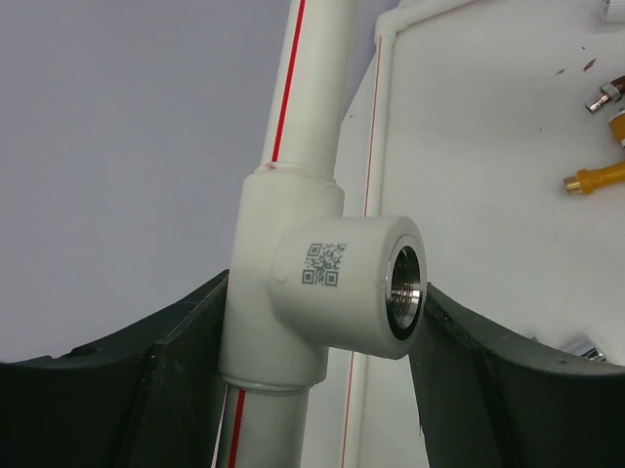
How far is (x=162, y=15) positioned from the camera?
413 mm

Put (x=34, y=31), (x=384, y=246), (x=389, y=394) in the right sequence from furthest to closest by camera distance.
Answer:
(x=389, y=394)
(x=34, y=31)
(x=384, y=246)

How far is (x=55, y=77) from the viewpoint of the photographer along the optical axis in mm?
371

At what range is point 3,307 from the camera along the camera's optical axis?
41.6 cm

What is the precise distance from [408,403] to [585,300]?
0.23m

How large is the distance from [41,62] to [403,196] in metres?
0.43

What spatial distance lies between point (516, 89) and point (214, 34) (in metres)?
0.38

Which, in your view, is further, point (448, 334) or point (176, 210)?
point (176, 210)

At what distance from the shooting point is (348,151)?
612 mm

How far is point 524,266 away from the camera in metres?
0.42

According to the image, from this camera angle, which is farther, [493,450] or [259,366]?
[259,366]

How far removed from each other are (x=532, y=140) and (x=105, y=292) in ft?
1.83

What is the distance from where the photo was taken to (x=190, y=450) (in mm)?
94

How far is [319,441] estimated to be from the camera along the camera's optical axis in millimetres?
521

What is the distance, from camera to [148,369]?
7.2cm

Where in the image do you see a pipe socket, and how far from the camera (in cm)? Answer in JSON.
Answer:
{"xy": [342, 293], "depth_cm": 9.4}

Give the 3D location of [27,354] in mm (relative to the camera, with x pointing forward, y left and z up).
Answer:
(452, 347, -144)

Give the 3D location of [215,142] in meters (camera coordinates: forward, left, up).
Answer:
(0.513, 0.138, 0.124)
